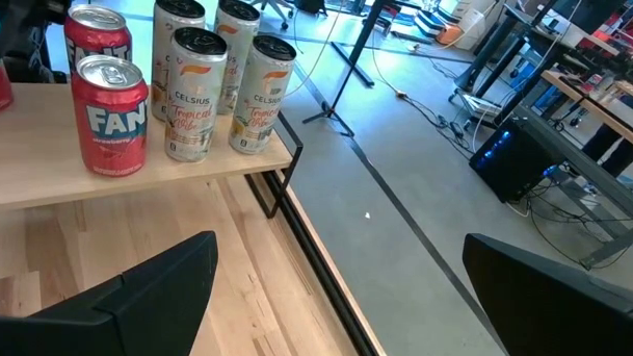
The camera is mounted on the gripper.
The gripper tips — how far from the red can at column 97, row 32?
(a) 32 in (b) 8 in (c) 16 in (d) 67 in
Answer: c
Along the gripper's pointing direction, would the dark-topped can at column 176, row 19 lie beyond a 20 in advance?
(a) No (b) Yes
Answer: a
which direction should the robot hand go, and how much, to face the dark-topped can at column 176, row 19 straight on
(a) 7 in right; 4 in up (b) 7 in left; 4 in down (c) 7 in right; 4 in down (d) 7 in left; 4 in up
Answer: d
In this wrist-cam shot, is the shelf board at column 34, row 175 on the left or the right side of the fingers?
(a) left (b) right
Answer: a
